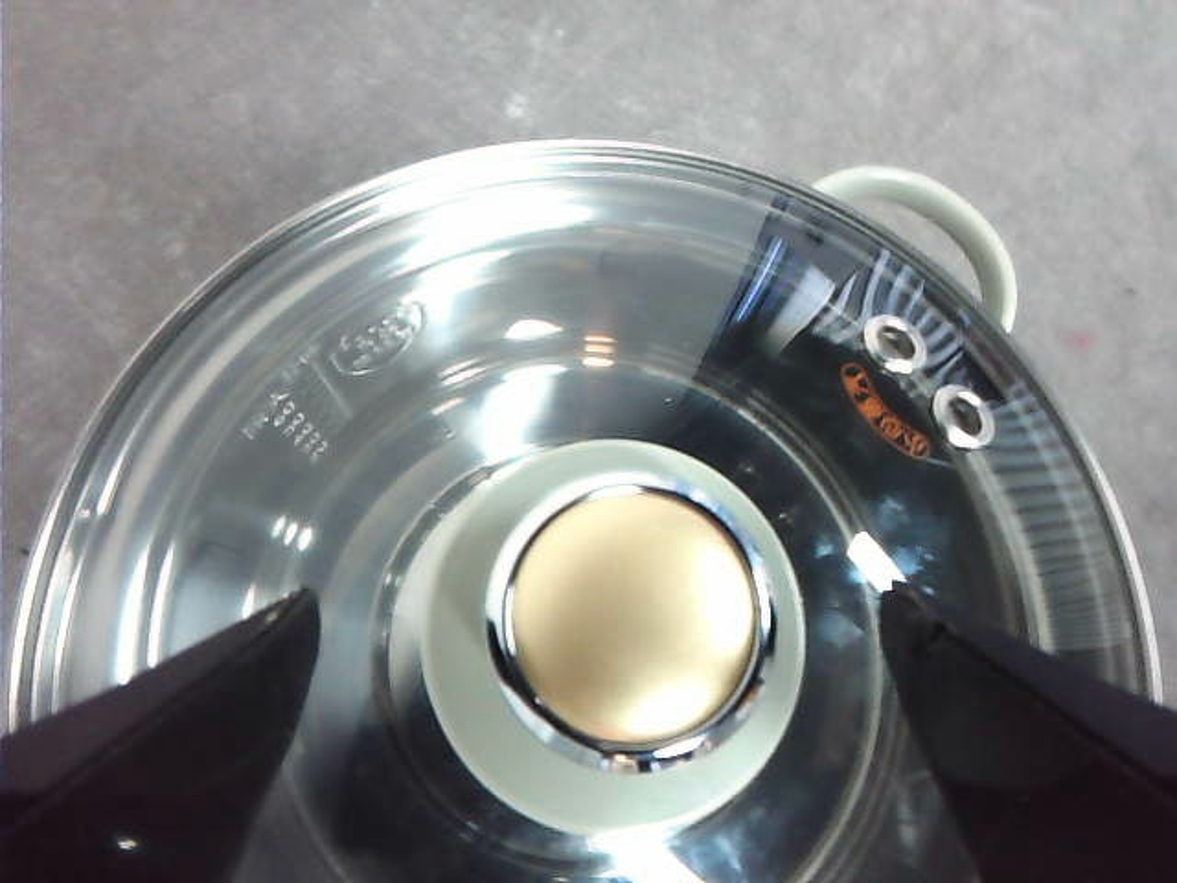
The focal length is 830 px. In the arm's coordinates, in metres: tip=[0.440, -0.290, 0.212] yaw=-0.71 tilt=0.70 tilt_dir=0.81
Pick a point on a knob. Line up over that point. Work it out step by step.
Knob: at (626, 628)
Where the gripper would land: (601, 611)
Gap right in the image ~ 0.003 m
Gap up in the image ~ -0.002 m
Image right, in the arm's axes = (cos(yaw), sin(yaw)) = (cos(-0.71), sin(-0.71)) = (0.758, -0.652)
Image up, in the arm's axes = (-sin(yaw), cos(yaw)) = (0.652, 0.758)
Move = gap right * image right + gap up * image up = 0.003 * (0.758, -0.652) + (-0.002) * (0.652, 0.758) = (0.001, -0.003) m
Goal = tip + move = (0.440, -0.290) + (0.001, -0.003) = (0.441, -0.293) m
Length of the move = sqrt(0.001**2 + (-0.003)**2) = 0.003 m
Lined up to begin with (within 0.02 m)? 0.003 < 0.02, so yes
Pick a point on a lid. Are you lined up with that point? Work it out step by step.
Lid: at (370, 424)
Where the gripper would land: (601, 611)
Gap right in the image ~ -0.060 m
Gap up in the image ~ 0.062 m
Image right, in the arm's axes = (cos(yaw), sin(yaw)) = (cos(-0.71), sin(-0.71)) = (0.758, -0.652)
Image up, in the arm's axes = (-sin(yaw), cos(yaw)) = (0.652, 0.758)
Move = gap right * image right + gap up * image up = -0.060 * (0.758, -0.652) + 0.062 * (0.652, 0.758) = (-0.005, 0.086) m
Goal = tip + move = (0.440, -0.290) + (-0.005, 0.086) = (0.435, -0.204) m
Length of the move = sqrt((-0.005)**2 + 0.086**2) = 0.086 m
Lined up (within 0.02 m)? 0.086 >= 0.02, so no
